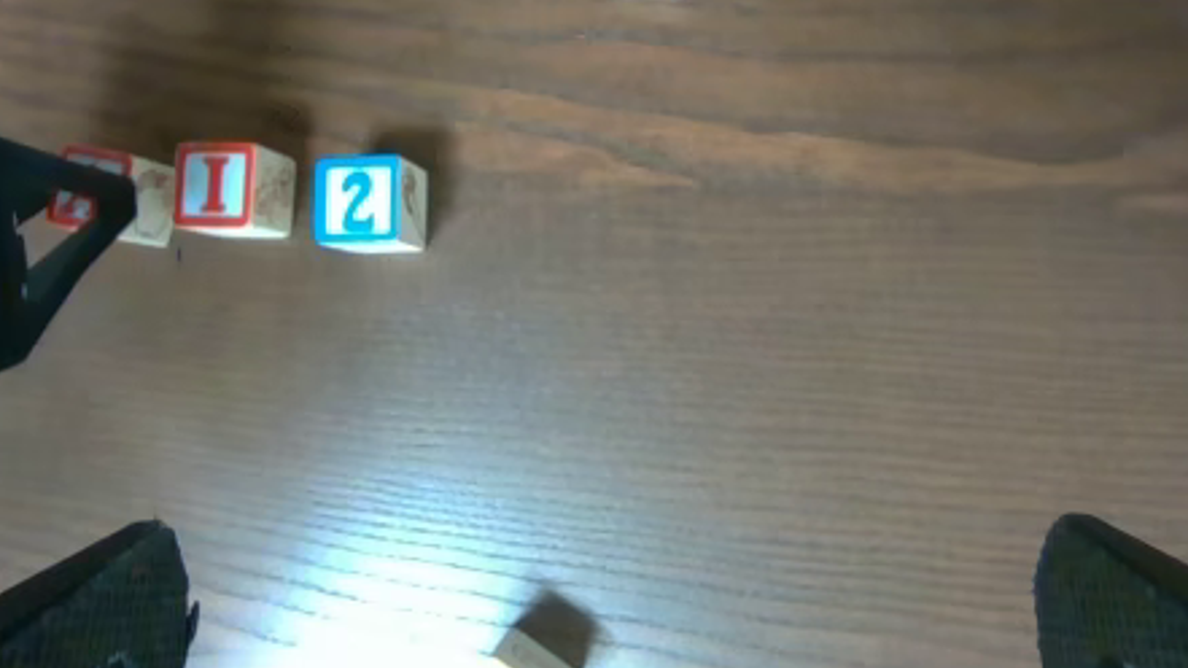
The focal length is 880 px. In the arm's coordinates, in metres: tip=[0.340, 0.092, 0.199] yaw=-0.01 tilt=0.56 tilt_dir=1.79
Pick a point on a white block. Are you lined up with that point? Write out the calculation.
White block: pixel (370, 189)
Going straight down, the gripper lands at: (686, 439)
Gap right in the picture ≈ -0.104 m
Gap up in the picture ≈ 0.082 m
Picture right, in the arm's axes = (cos(yaw), sin(yaw)) = (cos(-0.01), sin(-0.01)) = (1.000, -0.010)
Picture up, in the arm's axes = (-sin(yaw), cos(yaw)) = (0.010, 1.000)
Move = gap right * picture right + gap up * picture up = -0.104 * (1.000, -0.010) + 0.082 * (0.010, 1.000) = (-0.103, 0.083) m
Target = tip + move = (0.340, 0.092) + (-0.103, 0.083) = (0.237, 0.175) m
Length of the move = sqrt((-0.103)^2 + 0.083^2) = 0.132 m
Lined up (within 0.02 m)? 0.132 >= 0.02, so no
